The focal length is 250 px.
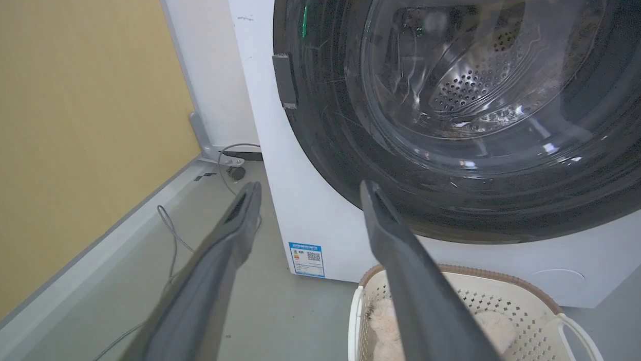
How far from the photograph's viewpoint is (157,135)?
0.81 meters

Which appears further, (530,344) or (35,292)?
(35,292)

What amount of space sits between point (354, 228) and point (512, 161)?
258 millimetres

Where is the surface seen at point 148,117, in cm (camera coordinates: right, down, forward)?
(-54.6, -19.9, 76.9)

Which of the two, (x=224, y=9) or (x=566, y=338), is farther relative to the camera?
(x=224, y=9)

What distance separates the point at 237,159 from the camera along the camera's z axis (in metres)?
1.01

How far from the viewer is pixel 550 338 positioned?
35.4 centimetres

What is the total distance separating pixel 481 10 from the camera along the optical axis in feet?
0.91

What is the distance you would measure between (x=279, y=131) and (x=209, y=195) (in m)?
0.68

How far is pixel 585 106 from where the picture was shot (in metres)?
0.29

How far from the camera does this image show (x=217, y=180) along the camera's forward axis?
3.288 ft

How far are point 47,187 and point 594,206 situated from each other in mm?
987

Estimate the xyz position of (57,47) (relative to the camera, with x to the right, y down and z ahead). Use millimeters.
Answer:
(-588, -296, 506)

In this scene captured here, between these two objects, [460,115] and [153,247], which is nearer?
[460,115]

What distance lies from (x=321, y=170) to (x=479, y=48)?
0.25m

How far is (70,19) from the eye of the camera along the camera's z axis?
0.52 metres

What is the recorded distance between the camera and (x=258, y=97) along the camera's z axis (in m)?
0.34
